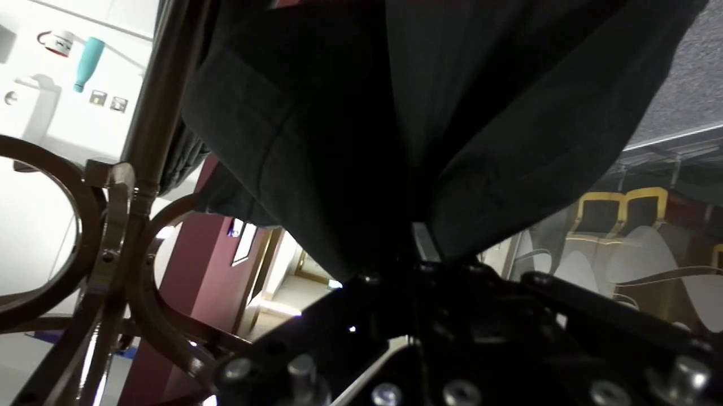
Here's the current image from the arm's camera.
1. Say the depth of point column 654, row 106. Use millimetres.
2639 mm
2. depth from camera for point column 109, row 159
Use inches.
89.8 in
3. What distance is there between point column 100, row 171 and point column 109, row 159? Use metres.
2.293 m
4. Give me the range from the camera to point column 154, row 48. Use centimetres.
40.7 cm
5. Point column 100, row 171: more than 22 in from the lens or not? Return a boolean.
false
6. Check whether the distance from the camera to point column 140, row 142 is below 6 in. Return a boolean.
false
